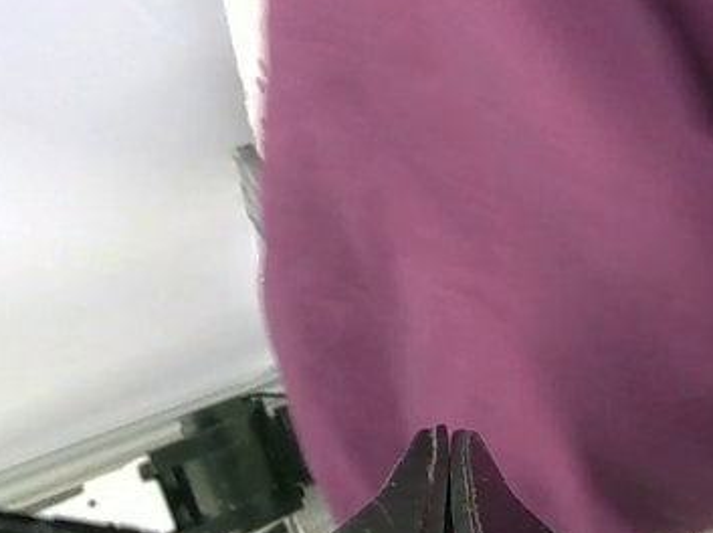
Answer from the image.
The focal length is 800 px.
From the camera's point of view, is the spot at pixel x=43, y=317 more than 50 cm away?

Yes.

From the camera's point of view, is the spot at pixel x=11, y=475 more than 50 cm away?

Yes.

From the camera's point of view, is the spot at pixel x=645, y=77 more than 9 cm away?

Yes.

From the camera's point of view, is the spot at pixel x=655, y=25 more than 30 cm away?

No.

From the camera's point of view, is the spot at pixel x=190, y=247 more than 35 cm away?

Yes.

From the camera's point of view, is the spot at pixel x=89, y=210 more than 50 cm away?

Yes.

